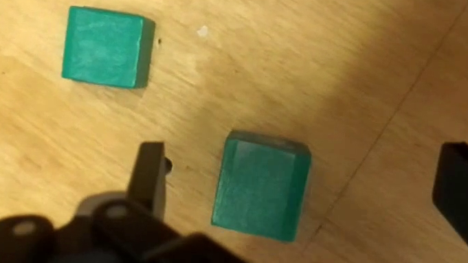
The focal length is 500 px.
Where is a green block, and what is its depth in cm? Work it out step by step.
Position in the image: (260, 186)
Edge pixels: (219, 177), (304, 194)
Size in pixels = √((304 − 219)² + (194 − 177)²) = 87 px
Actual size ≈ 3.7 cm
Distance = focal length × actual size / size in pixels = 500 × 3.7 / 87 = 21.3 cm
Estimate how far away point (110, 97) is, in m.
0.25
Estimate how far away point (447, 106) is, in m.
0.23
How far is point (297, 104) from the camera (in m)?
0.24
